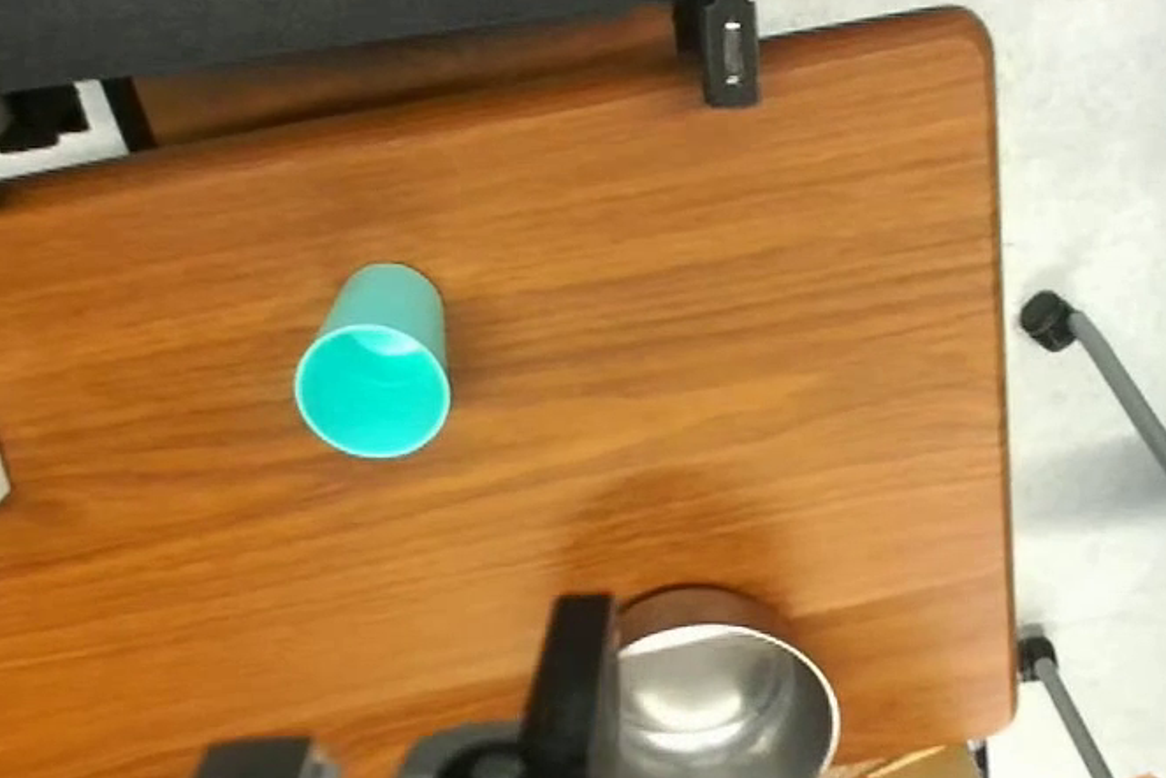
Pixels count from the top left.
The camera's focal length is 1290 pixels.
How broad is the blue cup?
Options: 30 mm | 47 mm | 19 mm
47 mm

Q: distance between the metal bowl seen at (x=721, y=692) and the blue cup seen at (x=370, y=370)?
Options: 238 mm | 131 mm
238 mm

